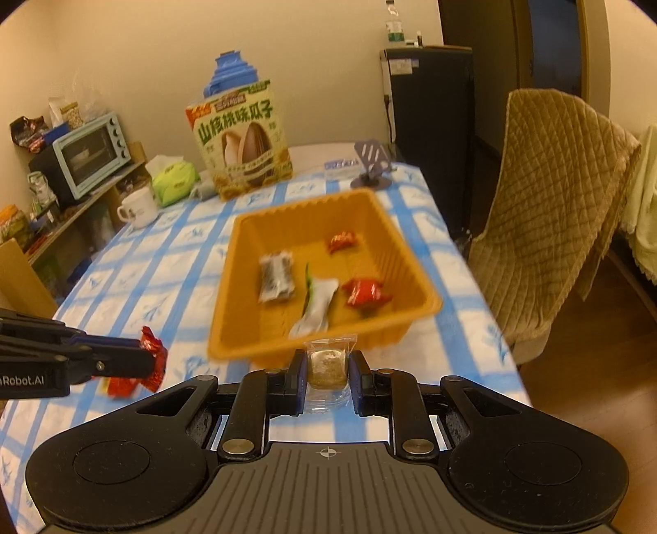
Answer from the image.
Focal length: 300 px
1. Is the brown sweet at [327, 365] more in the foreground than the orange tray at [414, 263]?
yes
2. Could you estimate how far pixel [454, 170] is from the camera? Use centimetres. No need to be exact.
100 cm
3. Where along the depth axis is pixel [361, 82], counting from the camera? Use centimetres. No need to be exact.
110 cm
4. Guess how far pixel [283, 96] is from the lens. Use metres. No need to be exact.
1.15 m
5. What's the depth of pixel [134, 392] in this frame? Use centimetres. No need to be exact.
31 cm
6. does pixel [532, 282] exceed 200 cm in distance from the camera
no
